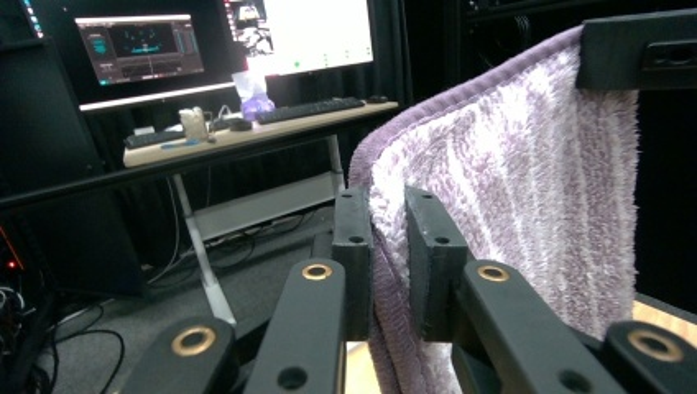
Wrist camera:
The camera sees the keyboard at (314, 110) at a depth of 4.7 feet.
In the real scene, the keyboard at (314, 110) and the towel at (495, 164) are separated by 4.5 feet, point to point.
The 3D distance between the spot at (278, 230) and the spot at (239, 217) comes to 1.6 feet.
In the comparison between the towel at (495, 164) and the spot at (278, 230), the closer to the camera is the towel at (495, 164).
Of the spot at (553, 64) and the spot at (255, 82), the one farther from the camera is the spot at (255, 82).
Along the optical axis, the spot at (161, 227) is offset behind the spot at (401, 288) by 5.7 feet.
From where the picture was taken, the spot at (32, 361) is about 4.2 feet away.
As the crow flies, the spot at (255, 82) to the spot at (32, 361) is 4.3 feet.
